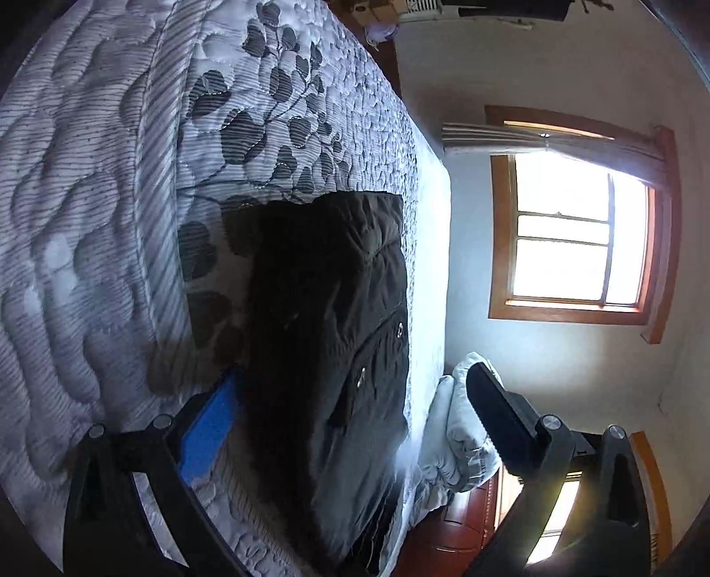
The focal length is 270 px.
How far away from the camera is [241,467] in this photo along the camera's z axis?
0.369ft

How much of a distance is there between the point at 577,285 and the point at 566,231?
45.9 centimetres

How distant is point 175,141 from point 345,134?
0.544 ft

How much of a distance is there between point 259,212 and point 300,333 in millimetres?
56

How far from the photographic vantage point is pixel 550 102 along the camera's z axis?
1.24 m

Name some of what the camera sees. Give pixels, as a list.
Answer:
- window (573, 231)

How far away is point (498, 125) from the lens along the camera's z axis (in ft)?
4.83

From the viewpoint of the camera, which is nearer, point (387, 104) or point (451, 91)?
point (387, 104)

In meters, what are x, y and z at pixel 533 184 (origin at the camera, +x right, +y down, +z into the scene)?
(1.318, -0.804, 1.611)

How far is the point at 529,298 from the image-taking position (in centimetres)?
188.6

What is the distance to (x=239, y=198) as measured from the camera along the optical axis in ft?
0.33

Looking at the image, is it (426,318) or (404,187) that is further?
(426,318)

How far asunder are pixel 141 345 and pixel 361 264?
95 millimetres

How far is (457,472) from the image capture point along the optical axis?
3.696 ft

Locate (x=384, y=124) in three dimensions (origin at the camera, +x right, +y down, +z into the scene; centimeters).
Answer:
(3.7, -22.8, 32.1)

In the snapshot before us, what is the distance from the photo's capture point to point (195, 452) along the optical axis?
0.06 m

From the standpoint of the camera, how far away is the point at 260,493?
125 millimetres

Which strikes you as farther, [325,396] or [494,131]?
[494,131]
